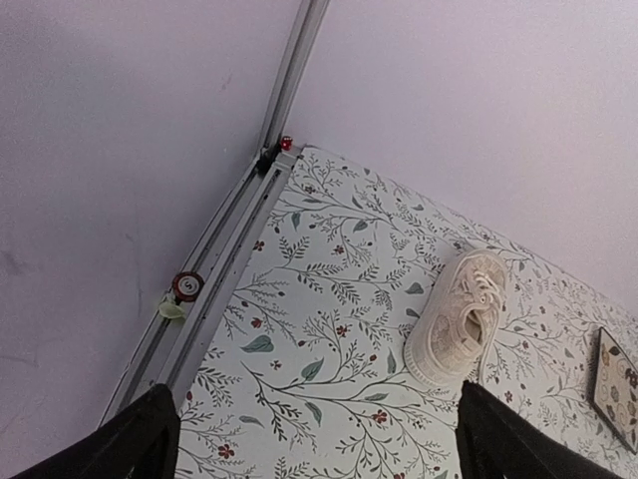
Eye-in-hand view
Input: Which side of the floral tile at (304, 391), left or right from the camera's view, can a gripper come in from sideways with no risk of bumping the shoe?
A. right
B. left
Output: B
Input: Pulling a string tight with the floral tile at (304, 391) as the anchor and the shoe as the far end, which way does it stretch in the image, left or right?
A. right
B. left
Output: A
